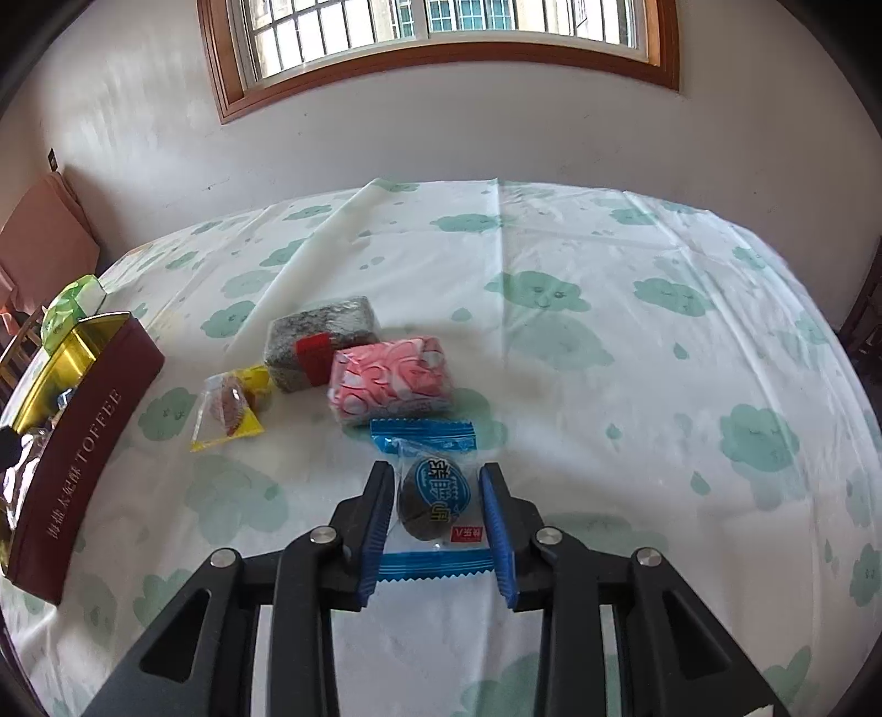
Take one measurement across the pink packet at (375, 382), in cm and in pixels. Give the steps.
Real size ≈ 5.1 cm
Edge pixels: (328, 390), (446, 371)
Apparent size = √((446 - 328)² + (390 - 371)²) = 120 px
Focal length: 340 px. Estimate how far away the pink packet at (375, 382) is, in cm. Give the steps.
Distance = focal length × real size / apparent size = 340 × 5.1 / 120 = 14.4 cm
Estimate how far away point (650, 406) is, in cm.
14.3
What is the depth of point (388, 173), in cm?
94.4
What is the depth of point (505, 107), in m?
0.724
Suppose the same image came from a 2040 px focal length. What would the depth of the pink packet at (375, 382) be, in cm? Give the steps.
Distance = focal length × real size / apparent size = 2040 × 5.1 / 120 = 86.7 cm
